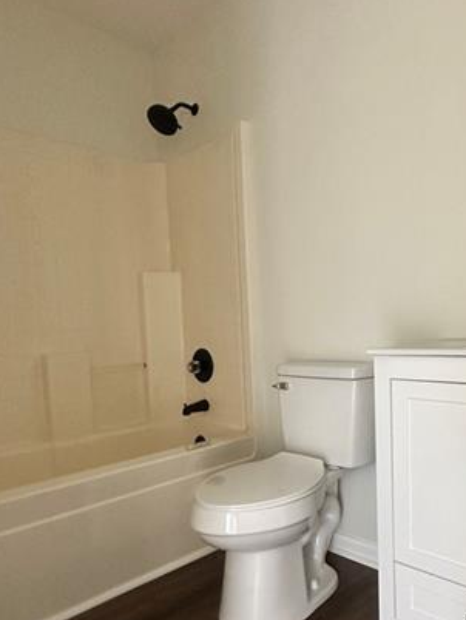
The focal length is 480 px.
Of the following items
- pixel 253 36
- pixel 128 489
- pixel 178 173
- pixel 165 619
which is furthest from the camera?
pixel 178 173

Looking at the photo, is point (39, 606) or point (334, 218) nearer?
point (39, 606)

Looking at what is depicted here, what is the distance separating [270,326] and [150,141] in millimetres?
1295

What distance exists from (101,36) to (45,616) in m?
2.55

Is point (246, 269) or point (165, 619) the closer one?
point (165, 619)

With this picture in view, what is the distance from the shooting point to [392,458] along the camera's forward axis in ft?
3.90

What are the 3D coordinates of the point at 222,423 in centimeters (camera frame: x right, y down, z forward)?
(-4, 58, 234)

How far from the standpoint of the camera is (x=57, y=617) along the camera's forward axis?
1555 mm

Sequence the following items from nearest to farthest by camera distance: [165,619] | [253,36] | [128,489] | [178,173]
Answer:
1. [165,619]
2. [128,489]
3. [253,36]
4. [178,173]

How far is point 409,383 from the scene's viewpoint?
1.16 meters

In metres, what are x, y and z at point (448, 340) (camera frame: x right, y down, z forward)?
(0.70, 0.10, 1.46)

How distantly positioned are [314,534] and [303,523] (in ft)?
0.85

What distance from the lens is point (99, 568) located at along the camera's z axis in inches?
65.4

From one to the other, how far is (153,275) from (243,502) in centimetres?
157

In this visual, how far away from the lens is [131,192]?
2657 millimetres

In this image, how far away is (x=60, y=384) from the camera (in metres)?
2.34

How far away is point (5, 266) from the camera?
2.26m

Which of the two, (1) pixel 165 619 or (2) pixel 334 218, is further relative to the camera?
(2) pixel 334 218

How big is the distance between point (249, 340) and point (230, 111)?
1.06 metres

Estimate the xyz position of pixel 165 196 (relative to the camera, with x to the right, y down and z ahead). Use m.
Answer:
(-0.34, -0.59, 2.73)

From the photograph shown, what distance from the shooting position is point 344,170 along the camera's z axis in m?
1.81

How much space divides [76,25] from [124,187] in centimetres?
73

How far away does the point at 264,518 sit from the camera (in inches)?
51.3
